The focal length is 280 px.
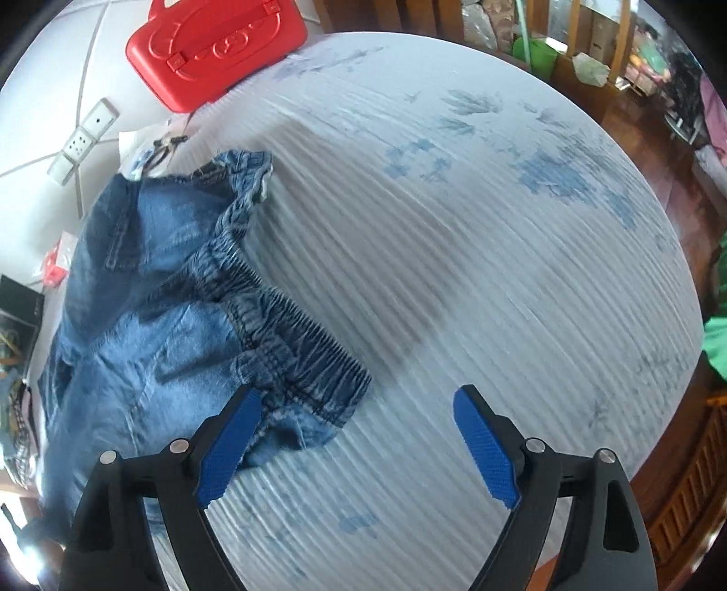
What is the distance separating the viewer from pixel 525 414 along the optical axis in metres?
0.136

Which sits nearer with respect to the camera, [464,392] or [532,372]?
[464,392]

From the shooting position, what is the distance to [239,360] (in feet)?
0.486

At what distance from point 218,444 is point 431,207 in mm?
192

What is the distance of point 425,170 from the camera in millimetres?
203

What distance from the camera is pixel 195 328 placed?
15.9 centimetres

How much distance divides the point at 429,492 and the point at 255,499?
0.120 m

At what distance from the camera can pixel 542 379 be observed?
0.457ft

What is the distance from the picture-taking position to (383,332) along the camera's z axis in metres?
0.172

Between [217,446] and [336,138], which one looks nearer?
[217,446]

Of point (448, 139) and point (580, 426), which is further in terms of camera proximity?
point (448, 139)

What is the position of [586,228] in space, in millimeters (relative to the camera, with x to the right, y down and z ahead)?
(177, -62, 157)

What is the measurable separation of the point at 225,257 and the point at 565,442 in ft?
0.860

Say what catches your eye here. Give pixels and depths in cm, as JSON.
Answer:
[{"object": "elastic waistband", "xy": [296, 346], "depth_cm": 15.6}, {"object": "bed", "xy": [477, 273], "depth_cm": 16.8}]

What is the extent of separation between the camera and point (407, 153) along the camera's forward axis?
0.212 meters

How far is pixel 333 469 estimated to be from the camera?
0.152 metres

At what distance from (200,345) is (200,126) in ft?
1.337

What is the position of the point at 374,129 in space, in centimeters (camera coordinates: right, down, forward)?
(1.6, -17.3, 23.1)
